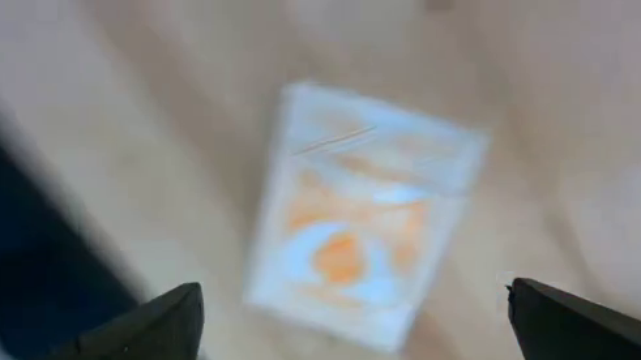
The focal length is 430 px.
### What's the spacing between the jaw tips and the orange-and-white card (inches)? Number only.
1.9

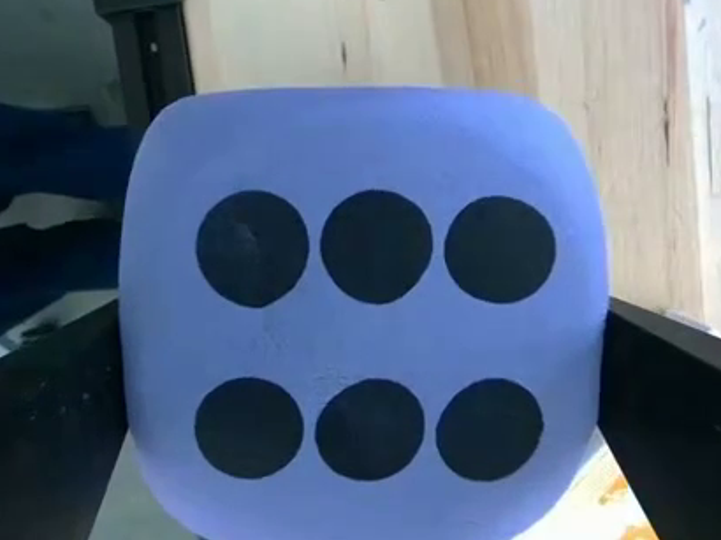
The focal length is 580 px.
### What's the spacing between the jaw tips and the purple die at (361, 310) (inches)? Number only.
0.9

